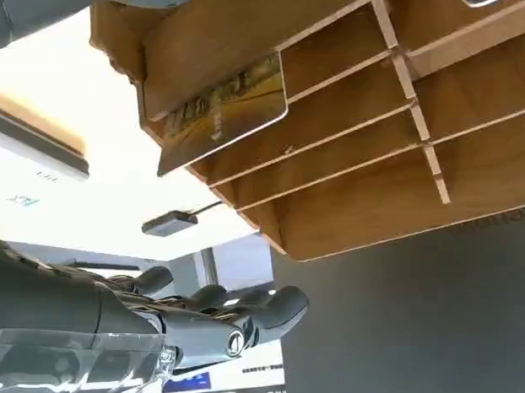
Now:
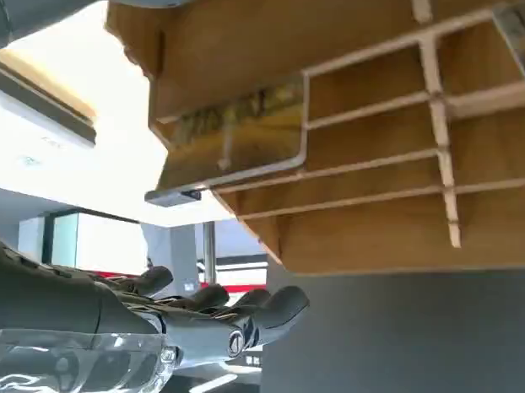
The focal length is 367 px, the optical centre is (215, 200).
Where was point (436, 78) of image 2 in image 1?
[392, 32]
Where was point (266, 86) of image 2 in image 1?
[244, 67]
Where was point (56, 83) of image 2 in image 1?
[45, 117]
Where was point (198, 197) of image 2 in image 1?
[195, 221]
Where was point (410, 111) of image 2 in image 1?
[378, 76]
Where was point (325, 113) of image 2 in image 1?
[301, 88]
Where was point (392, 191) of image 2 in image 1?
[375, 155]
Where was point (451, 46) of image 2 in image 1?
[400, 10]
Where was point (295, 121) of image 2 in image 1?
[276, 87]
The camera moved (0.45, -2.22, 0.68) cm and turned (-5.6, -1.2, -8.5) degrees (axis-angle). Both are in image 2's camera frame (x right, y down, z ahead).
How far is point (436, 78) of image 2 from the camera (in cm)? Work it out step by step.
Same point in image 1: (392, 32)
Lens distortion: small
Without the rotation = (392, 32) rotated by (5.6, 1.2, 8.5) degrees = (438, 15)
Disparity in y = 15 - 78 = -63 px
Pixels from centre = 15 - 200 = -185 px
Depth = (focal length × move down - pixels from centre × move ahead) / disparity = (367 × (-2.22) - (-185) × 0.68) / (-63) = (-814.74 - (-125.8)) / (-63) = -688.94 / (-63) = 10.9 cm
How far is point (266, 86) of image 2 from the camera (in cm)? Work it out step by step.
Same point in image 1: (244, 67)
Lens distortion: small
Without the rotation = (244, 67) rotated by (5.6, 1.2, 8.5) degrees = (276, 31)
Disparity in y = 31 - 86 = -55 px
Pixels from centre = 31 - 200 = -169 px
Depth = (focal length × move down - pixels from centre × move ahead) / disparity = (367 × (-2.22) - (-169) × 0.68) / (-55) = (-814.74 - (-114.92)) / (-55) = -699.82 / (-55) = 12.7 cm
